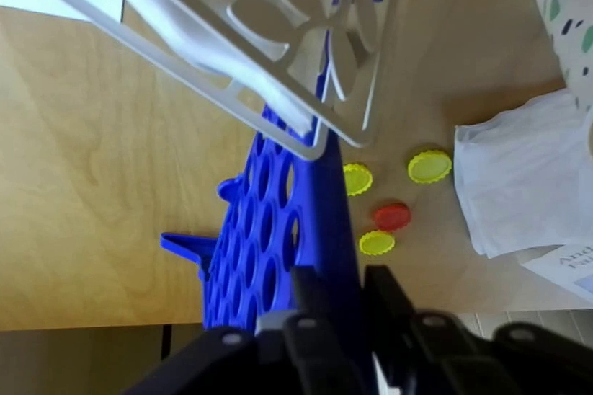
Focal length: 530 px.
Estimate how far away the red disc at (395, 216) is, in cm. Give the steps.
Actual size: about 3.1 cm
Edges: (375, 223), (410, 211)
Size in the image = sqrt((410 - 375)^2 + (223 - 211)^2) = 37 px
Depth = focal length * actual size / size in the image = 530 * 3.1 / 37 = 44.4 cm
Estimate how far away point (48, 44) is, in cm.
32.3
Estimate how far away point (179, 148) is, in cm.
39.8
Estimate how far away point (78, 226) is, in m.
0.473
